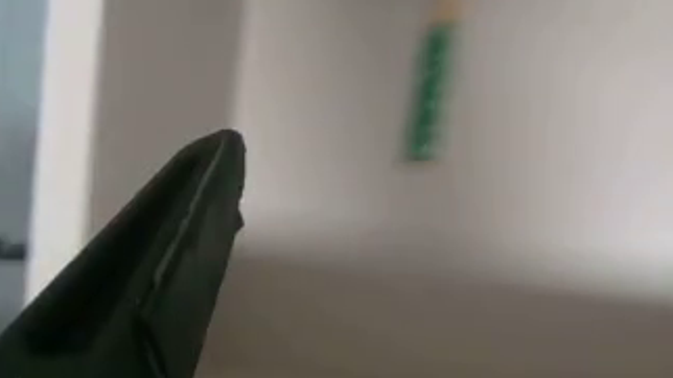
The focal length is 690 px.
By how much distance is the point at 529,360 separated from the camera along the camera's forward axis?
386 mm

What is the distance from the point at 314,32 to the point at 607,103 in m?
0.170

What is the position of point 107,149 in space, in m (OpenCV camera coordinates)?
(-0.087, -0.016, 0.283)

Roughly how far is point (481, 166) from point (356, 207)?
0.076m

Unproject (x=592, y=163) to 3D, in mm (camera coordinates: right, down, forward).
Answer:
(145, -14, 370)

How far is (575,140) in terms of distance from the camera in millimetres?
371

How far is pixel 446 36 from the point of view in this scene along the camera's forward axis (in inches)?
14.83

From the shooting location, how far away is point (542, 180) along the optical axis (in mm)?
376

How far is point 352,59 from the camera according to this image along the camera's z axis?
0.387 meters

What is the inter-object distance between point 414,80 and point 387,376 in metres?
0.172

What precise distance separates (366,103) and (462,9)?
0.076 metres

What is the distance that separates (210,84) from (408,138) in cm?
11.0

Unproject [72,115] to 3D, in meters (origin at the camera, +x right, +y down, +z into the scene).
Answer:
(-0.095, -0.027, 0.269)

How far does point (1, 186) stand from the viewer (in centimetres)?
84.2

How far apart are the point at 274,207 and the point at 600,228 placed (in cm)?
18.7

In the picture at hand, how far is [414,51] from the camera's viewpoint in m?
0.381

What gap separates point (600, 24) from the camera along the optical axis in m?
0.360

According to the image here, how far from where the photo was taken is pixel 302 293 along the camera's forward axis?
40.5 cm
